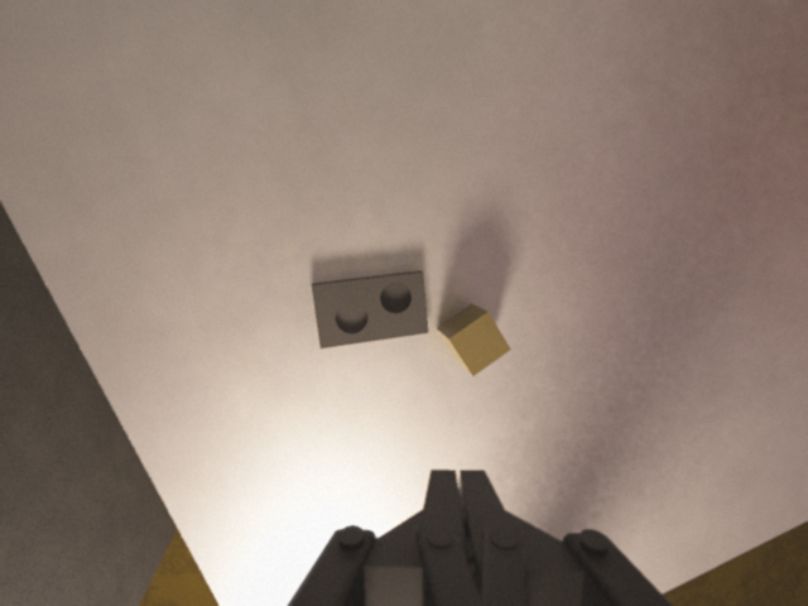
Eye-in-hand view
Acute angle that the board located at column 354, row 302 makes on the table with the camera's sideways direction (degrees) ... 6 degrees
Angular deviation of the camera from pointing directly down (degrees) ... 14 degrees
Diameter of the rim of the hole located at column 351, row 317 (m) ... 0.025 meters
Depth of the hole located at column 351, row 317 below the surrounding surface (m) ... 0.004 meters
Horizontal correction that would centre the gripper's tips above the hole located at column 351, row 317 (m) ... 0.010 meters
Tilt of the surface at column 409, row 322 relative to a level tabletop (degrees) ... 0 degrees
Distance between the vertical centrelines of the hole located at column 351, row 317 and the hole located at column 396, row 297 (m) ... 0.037 meters
